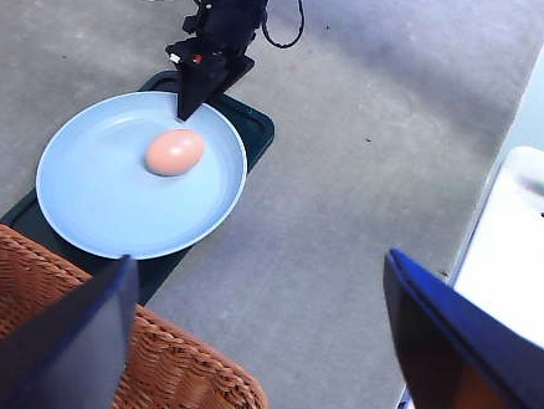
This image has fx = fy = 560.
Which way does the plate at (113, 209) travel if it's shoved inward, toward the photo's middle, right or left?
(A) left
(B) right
(B) right
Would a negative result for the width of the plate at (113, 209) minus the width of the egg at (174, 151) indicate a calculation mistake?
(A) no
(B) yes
(B) yes
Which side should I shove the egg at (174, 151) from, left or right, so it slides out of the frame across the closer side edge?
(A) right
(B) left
(A) right
